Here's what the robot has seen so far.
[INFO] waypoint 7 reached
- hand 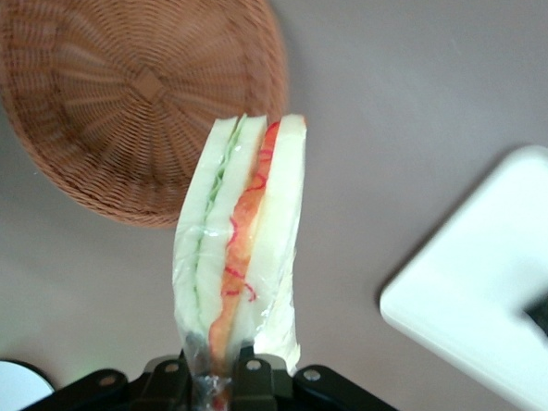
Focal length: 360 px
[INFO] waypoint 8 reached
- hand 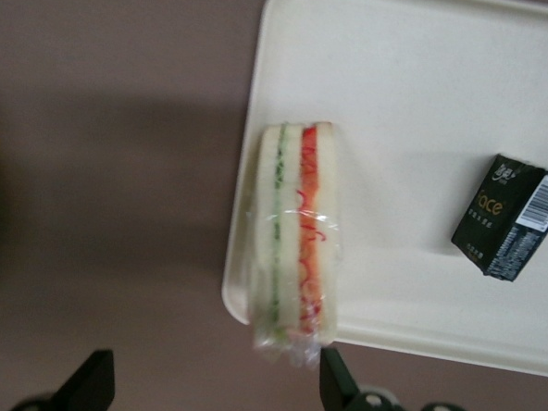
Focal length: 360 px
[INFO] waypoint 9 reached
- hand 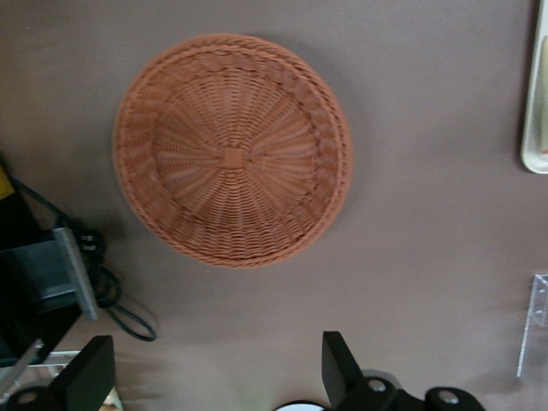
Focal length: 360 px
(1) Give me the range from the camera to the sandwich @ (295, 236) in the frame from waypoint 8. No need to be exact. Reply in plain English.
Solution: Measured from the camera, the sandwich @ (295, 236) in the frame from waypoint 8 is 20 centimeters away.
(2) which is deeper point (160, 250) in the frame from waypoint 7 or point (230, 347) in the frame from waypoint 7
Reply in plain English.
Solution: Looking at point (160, 250) in the frame from waypoint 7 and point (230, 347) in the frame from waypoint 7, the one further back is point (160, 250) in the frame from waypoint 7.
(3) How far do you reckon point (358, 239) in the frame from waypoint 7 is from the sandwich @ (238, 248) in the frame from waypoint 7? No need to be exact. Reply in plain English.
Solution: Measured in 3D, the distance from point (358, 239) in the frame from waypoint 7 to the sandwich @ (238, 248) in the frame from waypoint 7 is 32 centimeters.
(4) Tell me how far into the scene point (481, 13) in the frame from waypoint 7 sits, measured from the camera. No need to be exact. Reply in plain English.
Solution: Point (481, 13) in the frame from waypoint 7 is at a depth of 36 centimeters.
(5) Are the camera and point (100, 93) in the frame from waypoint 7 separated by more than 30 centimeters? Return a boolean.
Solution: true
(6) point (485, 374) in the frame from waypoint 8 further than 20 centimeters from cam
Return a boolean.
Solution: true
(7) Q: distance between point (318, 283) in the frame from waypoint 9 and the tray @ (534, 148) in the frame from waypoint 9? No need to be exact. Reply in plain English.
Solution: distance from point (318, 283) in the frame from waypoint 9 to the tray @ (534, 148) in the frame from waypoint 9 is roughly 35 centimeters
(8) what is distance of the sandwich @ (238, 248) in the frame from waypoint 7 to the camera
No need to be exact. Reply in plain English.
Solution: The depth of the sandwich @ (238, 248) in the frame from waypoint 7 is 15 centimeters.
